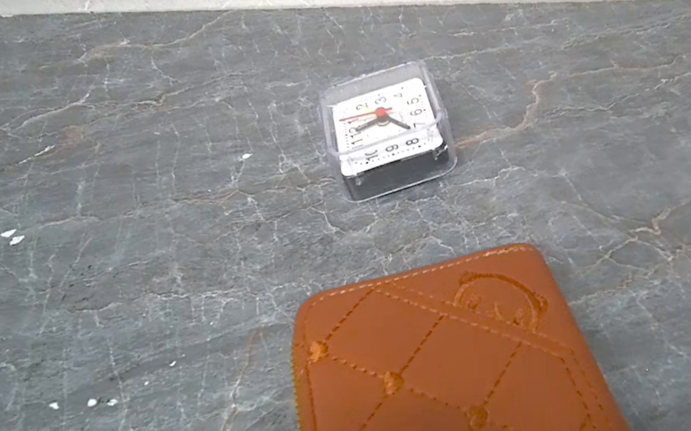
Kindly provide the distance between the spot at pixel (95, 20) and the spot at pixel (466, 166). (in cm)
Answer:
31.3
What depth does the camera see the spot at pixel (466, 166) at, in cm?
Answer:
27.1
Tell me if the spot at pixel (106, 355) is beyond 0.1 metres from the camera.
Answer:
yes
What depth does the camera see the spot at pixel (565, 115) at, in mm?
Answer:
288
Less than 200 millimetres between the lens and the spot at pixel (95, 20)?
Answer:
no
